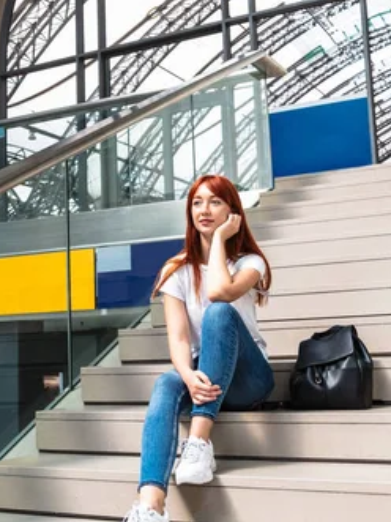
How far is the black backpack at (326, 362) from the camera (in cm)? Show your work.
Edge pixels: (335, 325), (335, 410)
True span ≈ 25.4 cm
Span in the image = 410 - 325 = 85 px
Focal length ≈ 800 px
Distance from the camera = focal length * true span / span in the image = 800 * 25.4 / 85 = 239.1 cm
